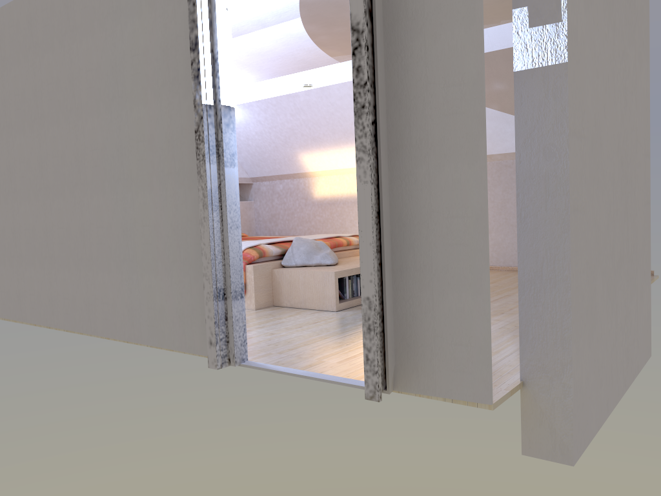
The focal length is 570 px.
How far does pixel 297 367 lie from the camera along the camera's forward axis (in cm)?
282

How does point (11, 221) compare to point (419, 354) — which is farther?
point (11, 221)

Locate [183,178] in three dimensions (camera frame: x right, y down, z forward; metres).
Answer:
(-0.82, -0.39, 3.18)

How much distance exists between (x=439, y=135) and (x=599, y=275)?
1132 millimetres

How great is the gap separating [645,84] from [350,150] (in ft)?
13.2

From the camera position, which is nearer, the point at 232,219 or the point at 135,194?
the point at 232,219

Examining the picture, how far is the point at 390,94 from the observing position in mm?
2343

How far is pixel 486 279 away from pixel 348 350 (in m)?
1.17

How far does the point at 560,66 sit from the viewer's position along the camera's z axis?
2271 millimetres

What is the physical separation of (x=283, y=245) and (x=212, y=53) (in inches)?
94.5

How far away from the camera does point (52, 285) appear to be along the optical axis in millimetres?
4161

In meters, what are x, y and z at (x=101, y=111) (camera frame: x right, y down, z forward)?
(-1.45, -0.86, 3.61)

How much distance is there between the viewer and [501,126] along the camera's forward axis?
19.8 feet

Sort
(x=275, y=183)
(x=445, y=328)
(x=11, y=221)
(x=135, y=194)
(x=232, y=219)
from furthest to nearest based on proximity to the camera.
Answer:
1. (x=275, y=183)
2. (x=11, y=221)
3. (x=135, y=194)
4. (x=232, y=219)
5. (x=445, y=328)

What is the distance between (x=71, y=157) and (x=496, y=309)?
10.3ft

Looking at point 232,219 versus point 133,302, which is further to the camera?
point 133,302

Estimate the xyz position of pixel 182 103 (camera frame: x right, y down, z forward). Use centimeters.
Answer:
(-81, -79, 313)

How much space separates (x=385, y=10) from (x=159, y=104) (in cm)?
152

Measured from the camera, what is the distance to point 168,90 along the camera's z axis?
3.20 metres

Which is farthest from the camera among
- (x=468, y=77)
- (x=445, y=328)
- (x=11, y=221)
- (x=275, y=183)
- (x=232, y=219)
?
(x=275, y=183)

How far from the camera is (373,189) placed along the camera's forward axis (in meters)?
2.24

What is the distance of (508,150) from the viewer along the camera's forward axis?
6257 millimetres

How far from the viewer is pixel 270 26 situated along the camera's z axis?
16.3 ft
